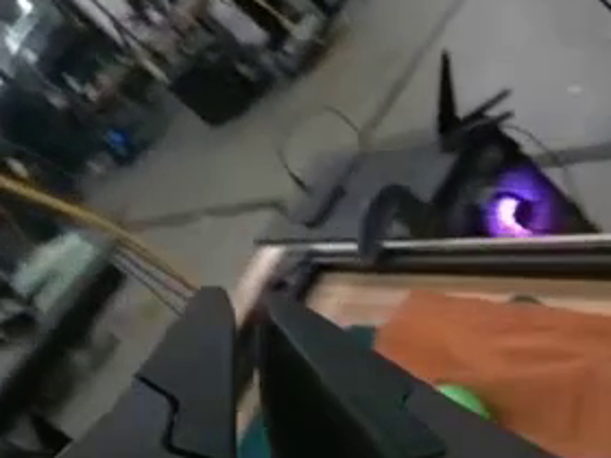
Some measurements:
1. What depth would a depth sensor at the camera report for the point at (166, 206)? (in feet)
Looks like 14.4 ft.
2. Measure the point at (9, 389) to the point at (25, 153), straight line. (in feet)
They're about 12.6 ft apart.
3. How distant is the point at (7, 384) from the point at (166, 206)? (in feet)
Somewhere around 11.4 ft.
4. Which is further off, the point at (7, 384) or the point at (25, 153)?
The point at (25, 153) is more distant.
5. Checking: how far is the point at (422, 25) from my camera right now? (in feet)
Roughly 11.6 ft.
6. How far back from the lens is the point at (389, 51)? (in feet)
Approximately 11.8 ft.
